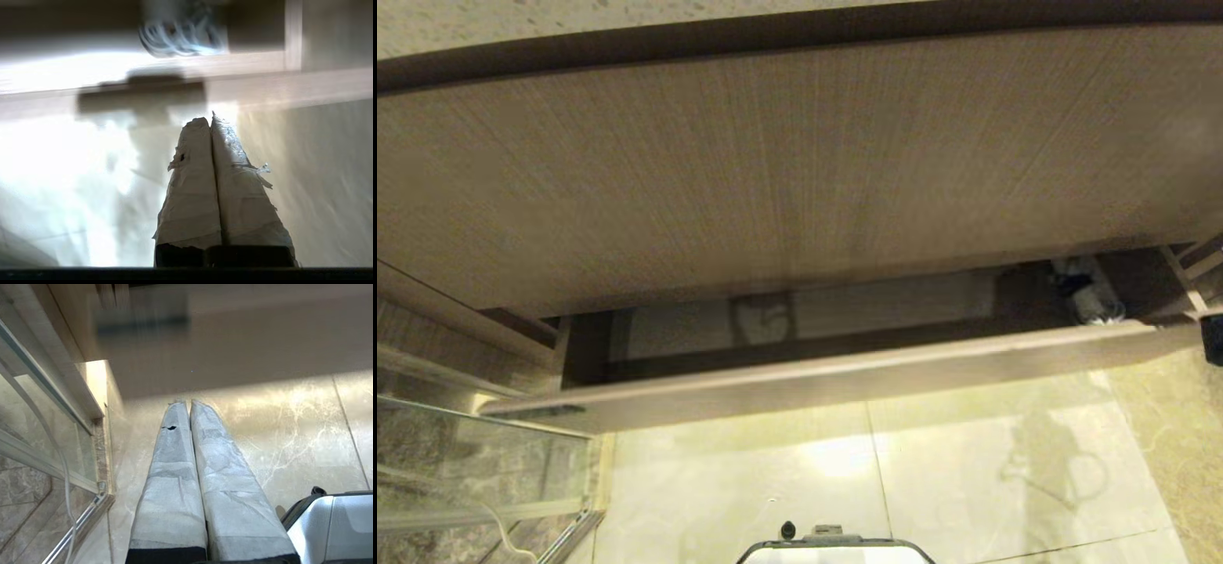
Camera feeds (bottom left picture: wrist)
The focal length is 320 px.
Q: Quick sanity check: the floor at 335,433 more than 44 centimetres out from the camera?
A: Yes.
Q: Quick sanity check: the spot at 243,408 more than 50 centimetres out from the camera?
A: Yes.
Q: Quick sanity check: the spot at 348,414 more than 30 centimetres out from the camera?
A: Yes.
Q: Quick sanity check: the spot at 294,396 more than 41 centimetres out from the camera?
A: Yes.
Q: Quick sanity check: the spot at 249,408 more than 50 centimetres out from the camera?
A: Yes.
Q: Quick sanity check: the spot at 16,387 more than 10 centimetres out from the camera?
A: Yes.
